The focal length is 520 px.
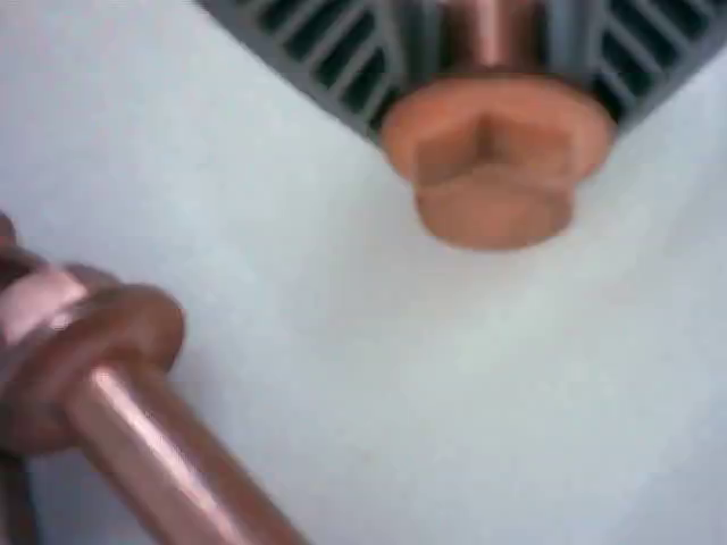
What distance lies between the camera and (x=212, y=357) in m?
0.126

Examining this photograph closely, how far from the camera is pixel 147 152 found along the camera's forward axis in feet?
0.355

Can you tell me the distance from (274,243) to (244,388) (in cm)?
3.9

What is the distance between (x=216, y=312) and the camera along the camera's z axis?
0.122 m

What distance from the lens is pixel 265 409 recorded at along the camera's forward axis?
5.26 inches

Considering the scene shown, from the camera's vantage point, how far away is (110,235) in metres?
0.113

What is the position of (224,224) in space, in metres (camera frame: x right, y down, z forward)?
(-0.028, -0.009, 0.115)

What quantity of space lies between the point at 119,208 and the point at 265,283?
35 mm

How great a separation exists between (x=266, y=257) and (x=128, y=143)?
0.037m

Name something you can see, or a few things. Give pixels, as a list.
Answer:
- white paper sheet (283, 226)

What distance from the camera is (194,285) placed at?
11.9cm

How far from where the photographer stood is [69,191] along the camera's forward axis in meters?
0.109

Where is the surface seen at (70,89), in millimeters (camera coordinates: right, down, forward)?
(-55, -35, 102)

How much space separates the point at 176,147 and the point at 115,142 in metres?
0.012

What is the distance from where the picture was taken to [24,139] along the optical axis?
0.104m
